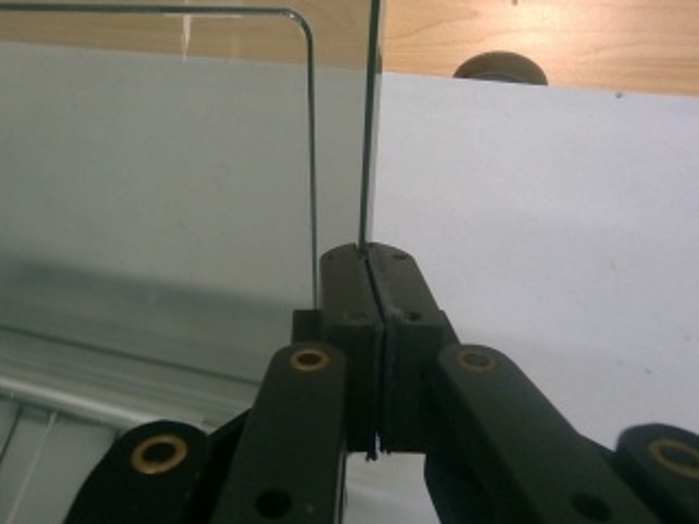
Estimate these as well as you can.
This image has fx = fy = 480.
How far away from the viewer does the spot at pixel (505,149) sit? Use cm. approximately 22.1 centimeters
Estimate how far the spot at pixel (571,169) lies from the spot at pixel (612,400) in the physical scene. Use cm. approximately 9.8 centimeters
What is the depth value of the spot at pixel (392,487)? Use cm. approximately 17.2 centimeters
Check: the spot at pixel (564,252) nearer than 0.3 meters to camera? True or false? true
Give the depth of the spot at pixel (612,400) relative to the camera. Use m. approximately 0.177 meters
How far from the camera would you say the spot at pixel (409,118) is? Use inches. approximately 9.2 inches
